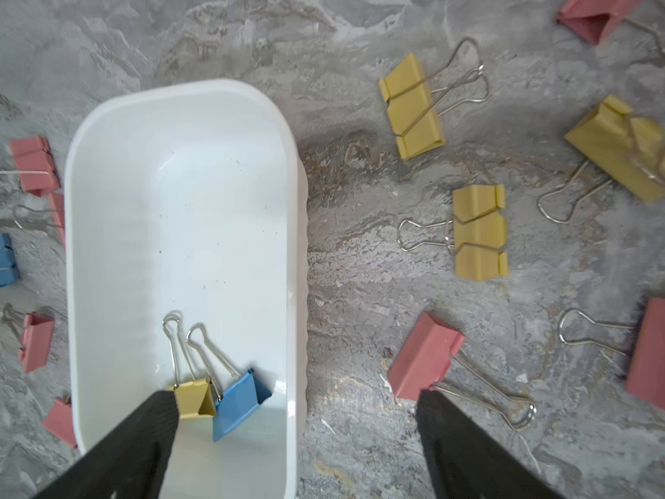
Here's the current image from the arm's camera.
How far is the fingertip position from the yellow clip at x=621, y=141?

19.3 cm

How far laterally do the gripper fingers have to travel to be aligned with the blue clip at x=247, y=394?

4.0 cm to the left

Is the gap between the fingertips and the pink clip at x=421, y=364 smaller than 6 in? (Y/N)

Y

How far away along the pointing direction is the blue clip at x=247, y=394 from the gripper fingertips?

8.0 cm

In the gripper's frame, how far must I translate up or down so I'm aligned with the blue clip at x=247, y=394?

10.0 cm down

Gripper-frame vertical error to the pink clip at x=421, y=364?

5.0 cm down

